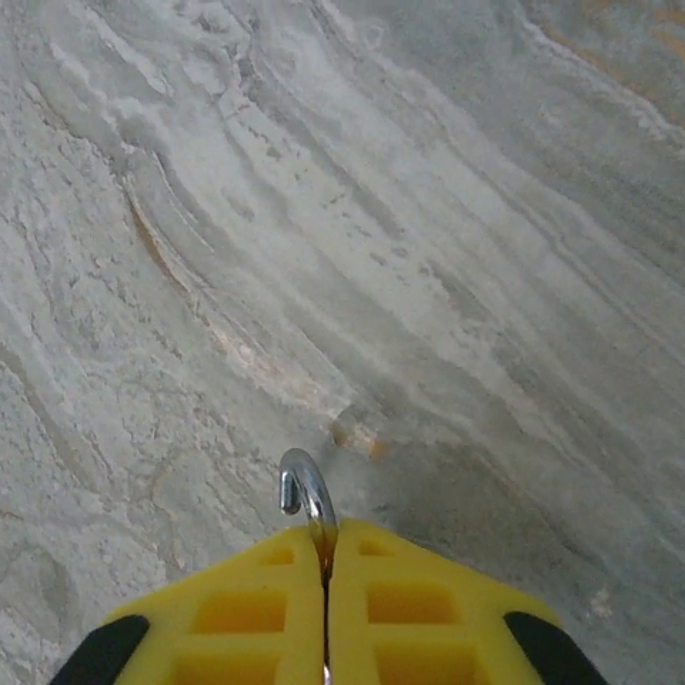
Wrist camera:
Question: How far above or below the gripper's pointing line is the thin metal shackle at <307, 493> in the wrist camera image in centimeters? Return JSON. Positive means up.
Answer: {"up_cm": 0.5}

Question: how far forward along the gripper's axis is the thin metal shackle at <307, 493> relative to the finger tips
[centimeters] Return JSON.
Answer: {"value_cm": 1.0}

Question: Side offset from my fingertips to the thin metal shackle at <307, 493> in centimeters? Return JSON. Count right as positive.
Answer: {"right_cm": -0.3}

